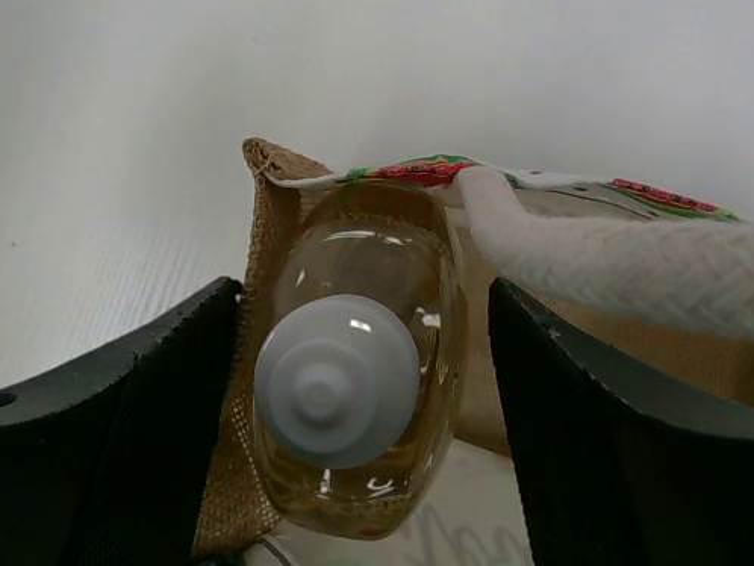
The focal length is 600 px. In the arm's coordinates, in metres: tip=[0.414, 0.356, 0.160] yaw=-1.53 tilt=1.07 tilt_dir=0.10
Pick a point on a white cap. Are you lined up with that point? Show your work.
White cap: pixel (336, 380)
Where the gripper would land if lowered vertically: (360, 288)
Error right in the image ≈ 0.001 m
Error up in the image ≈ -0.018 m
Image right, in the arm's axes = (cos(yaw), sin(yaw)) = (cos(-1.53), sin(-1.53)) = (0.041, -0.999)
Image up, in the arm's axes = (-sin(yaw), cos(yaw)) = (0.999, 0.041)
Move = error right · image right + error up · image up = 0.001 · (0.041, -0.999) + (-0.018) · (0.999, 0.041) = (-0.018, -0.002) m
Goal = tip + move = (0.414, 0.356) + (-0.018, -0.002) = (0.396, 0.354) m
Distance to move = √((-0.018)² + (-0.002)²) = 0.018 m
Lined up (within 0.02 m)? 0.018 < 0.02, so yes
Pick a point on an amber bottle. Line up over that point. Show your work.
Amber bottle: pixel (353, 445)
Where the gripper would land if lowered vertically: (360, 288)
Error right in the image ≈ 0.004 m
Error up in the image ≈ -0.029 m
Image right, in the arm's axes = (cos(yaw), sin(yaw)) = (cos(-1.53), sin(-1.53)) = (0.041, -0.999)
Image up, in the arm's axes = (-sin(yaw), cos(yaw)) = (0.999, 0.041)
Move = error right · image right + error up · image up = 0.004 · (0.041, -0.999) + (-0.029) · (0.999, 0.041) = (-0.029, -0.005) m
Goal = tip + move = (0.414, 0.356) + (-0.029, -0.005) = (0.385, 0.351) m
Distance to move = √((-0.029)² + (-0.005)²) = 0.029 m
Lined up before the move (within 0.02 m)? 0.029 ≥ 0.02, so no
